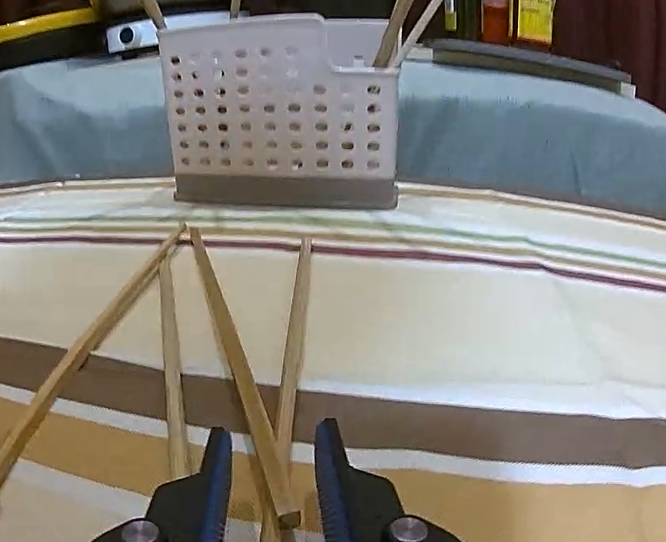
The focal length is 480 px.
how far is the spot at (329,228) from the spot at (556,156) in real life about 0.354m
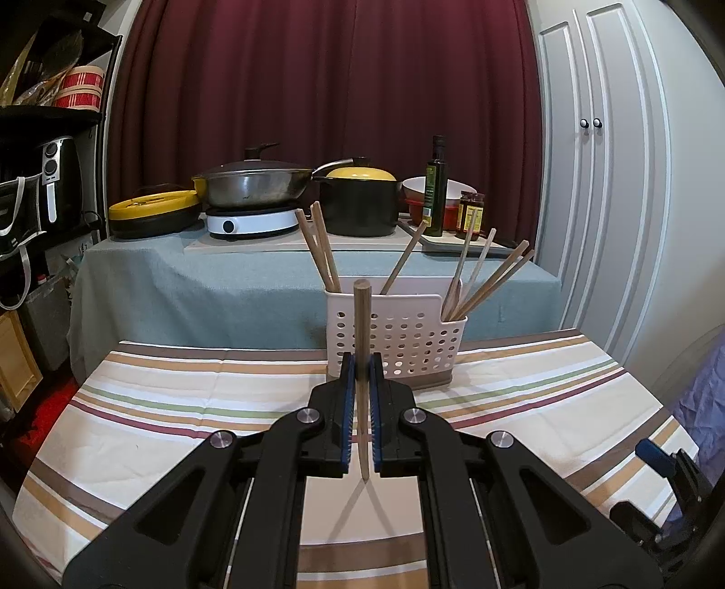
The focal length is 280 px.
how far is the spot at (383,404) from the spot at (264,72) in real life about 1.160m
